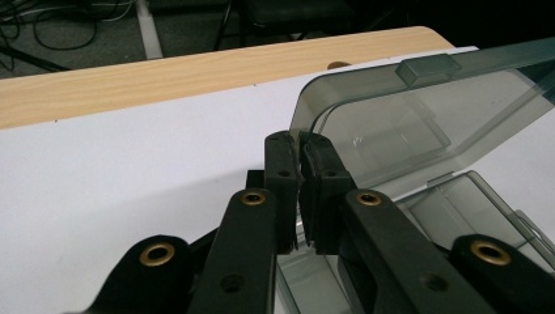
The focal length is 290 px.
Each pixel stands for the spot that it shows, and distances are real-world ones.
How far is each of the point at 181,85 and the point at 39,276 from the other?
0.23 meters

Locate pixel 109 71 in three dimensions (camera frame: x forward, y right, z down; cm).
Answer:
(33.7, -20.1, -10.3)

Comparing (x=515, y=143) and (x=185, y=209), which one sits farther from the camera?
(x=515, y=143)

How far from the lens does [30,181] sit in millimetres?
225

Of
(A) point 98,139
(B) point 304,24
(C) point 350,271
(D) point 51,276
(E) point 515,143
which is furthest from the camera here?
(B) point 304,24

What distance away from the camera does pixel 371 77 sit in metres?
0.10

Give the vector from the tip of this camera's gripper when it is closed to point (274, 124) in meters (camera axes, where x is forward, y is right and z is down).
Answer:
(0.189, -0.013, -0.036)

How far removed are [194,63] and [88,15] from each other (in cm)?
143.3

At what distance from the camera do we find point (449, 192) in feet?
0.77

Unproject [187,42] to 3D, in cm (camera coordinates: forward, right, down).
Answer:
(139.0, -44.1, -56.3)

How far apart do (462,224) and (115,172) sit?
0.28m

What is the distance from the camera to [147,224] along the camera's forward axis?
0.722 ft

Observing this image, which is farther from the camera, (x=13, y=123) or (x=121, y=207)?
(x=13, y=123)

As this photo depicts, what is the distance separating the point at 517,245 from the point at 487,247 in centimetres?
21.7

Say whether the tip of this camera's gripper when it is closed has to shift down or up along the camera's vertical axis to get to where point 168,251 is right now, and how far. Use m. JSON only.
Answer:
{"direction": "down", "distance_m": 0.019}

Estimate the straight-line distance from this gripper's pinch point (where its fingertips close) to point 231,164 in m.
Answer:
0.16

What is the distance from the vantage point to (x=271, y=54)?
1.333 ft

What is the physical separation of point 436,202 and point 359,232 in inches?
7.96

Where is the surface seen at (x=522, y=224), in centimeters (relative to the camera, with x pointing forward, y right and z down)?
(22.0, 19.2, 5.3)

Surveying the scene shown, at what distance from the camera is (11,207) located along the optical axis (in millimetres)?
212

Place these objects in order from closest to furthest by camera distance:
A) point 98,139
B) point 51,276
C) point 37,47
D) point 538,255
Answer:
point 51,276 < point 538,255 < point 98,139 < point 37,47

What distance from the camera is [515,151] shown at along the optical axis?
335 mm

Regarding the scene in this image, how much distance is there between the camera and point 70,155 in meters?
0.24

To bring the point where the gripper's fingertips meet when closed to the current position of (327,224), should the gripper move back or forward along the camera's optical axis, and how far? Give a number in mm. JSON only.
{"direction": "back", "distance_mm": 28}

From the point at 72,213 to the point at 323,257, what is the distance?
197 millimetres

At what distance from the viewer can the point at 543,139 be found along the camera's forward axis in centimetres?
35.7

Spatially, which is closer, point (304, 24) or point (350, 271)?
point (350, 271)
